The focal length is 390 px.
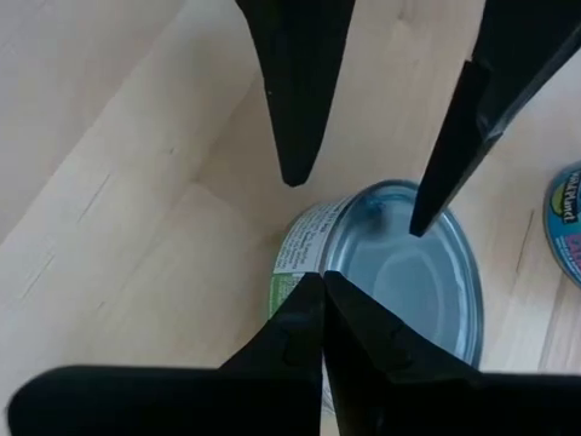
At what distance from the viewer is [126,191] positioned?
146 millimetres

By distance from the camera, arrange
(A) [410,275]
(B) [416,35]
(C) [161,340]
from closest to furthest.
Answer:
(A) [410,275] < (C) [161,340] < (B) [416,35]

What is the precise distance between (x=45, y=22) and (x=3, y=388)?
137 mm

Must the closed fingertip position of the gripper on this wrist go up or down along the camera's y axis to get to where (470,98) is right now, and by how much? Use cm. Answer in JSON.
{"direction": "up", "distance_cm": 5.0}

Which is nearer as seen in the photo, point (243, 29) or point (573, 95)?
point (243, 29)

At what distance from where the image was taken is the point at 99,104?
15.1cm

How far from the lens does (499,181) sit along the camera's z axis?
0.207m

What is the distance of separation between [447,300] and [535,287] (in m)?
0.105

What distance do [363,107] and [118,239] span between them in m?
0.125

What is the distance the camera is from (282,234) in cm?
16.1

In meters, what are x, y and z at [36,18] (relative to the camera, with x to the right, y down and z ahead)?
(-0.102, -0.080, 0.152)

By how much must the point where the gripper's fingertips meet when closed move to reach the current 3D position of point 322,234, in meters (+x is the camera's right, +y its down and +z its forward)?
(0.004, -0.015, 0.008)

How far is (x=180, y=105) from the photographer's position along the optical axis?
0.526 ft

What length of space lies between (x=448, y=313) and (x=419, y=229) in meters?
0.027

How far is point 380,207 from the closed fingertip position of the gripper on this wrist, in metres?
0.035

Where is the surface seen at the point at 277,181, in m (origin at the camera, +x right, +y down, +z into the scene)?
(-0.006, -0.016, 0.166)

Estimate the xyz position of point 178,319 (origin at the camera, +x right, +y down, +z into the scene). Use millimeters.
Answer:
(-41, 37, 141)

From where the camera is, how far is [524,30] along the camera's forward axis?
91 millimetres

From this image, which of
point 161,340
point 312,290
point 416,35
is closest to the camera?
point 312,290

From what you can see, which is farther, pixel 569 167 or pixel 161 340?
pixel 569 167

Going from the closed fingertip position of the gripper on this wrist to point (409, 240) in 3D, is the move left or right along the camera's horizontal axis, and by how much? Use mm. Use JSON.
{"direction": "right", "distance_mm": 31}

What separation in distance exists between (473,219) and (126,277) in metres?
0.161

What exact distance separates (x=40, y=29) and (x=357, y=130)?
0.457 ft

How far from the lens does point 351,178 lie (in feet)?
0.584

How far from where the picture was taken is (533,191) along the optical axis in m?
0.213

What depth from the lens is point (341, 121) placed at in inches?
7.23

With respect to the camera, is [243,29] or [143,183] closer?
[143,183]
